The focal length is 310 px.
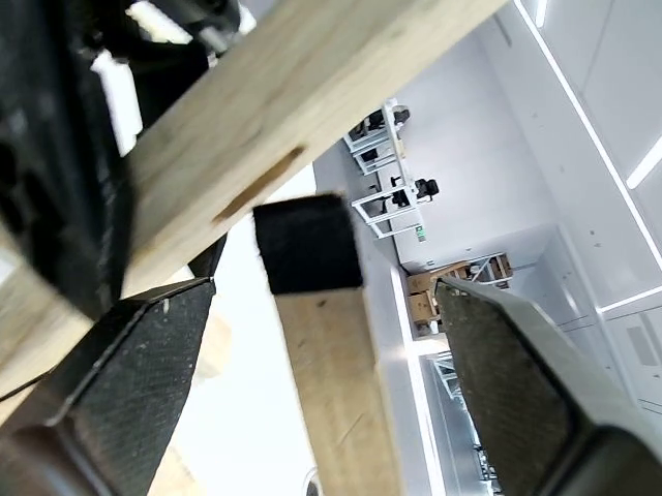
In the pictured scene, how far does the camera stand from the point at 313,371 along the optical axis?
0.337ft

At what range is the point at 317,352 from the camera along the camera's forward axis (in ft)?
0.339

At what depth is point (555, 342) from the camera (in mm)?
61

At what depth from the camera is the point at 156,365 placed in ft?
0.231

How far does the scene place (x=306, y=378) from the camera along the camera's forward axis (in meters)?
0.102

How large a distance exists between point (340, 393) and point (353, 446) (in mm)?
21

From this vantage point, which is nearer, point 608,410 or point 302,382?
point 608,410

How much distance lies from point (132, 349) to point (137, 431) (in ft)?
0.058

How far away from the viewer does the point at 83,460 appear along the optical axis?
5.4 centimetres

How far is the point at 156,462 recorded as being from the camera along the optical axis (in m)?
0.074

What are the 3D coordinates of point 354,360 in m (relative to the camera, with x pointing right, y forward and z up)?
(0.009, 0.103, -0.030)

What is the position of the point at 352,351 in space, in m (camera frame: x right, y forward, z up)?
(0.008, 0.104, -0.028)

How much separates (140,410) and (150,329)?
0.017 m

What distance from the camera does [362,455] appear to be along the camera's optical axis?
10.8 cm

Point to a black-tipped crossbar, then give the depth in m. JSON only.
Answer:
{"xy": [331, 383], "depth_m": 0.102}
